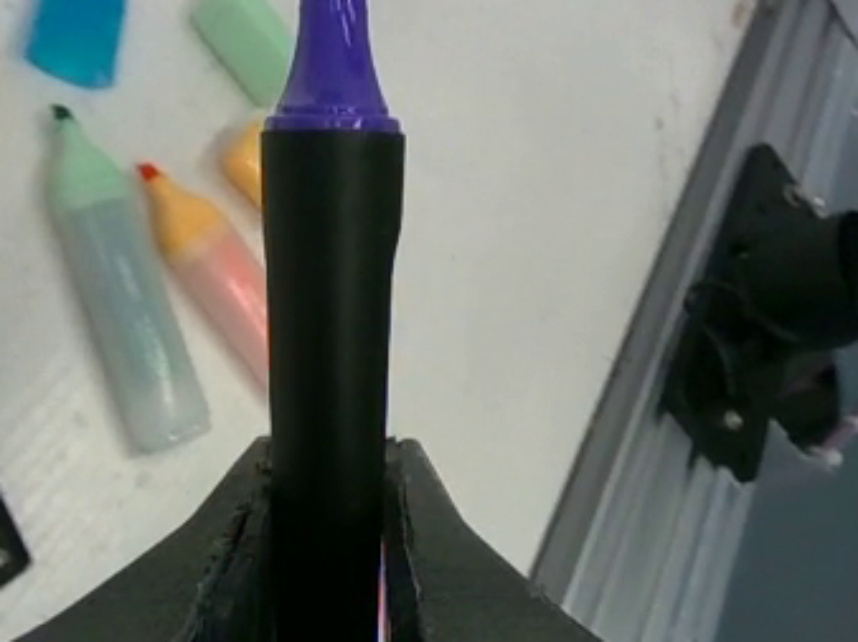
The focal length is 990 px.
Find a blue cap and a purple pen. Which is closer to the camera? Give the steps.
Blue cap: pixel (77, 24), depth ~ 29.2 cm
Purple pen: pixel (333, 255), depth ~ 10.8 cm
Compare the depths: 10.8 < 29.2
Answer: purple pen
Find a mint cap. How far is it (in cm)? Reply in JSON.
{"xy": [244, 39], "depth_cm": 32.7}
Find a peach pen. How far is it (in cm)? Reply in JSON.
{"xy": [199, 249], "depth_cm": 30.0}
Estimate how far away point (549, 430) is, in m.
0.407
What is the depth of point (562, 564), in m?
0.391
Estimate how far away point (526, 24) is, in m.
0.458
